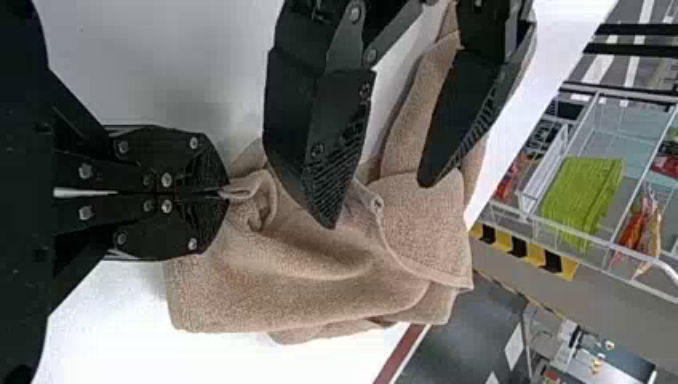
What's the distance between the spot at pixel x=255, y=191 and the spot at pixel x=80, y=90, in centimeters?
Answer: approximately 9.2 cm
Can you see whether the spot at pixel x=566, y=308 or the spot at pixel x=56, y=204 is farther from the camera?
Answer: the spot at pixel x=566, y=308
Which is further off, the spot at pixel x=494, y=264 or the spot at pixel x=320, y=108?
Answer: the spot at pixel x=494, y=264
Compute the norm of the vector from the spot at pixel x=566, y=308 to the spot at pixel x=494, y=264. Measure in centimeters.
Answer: approximately 49.6 cm
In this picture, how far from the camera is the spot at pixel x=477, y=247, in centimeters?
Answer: approximately 241.1 cm
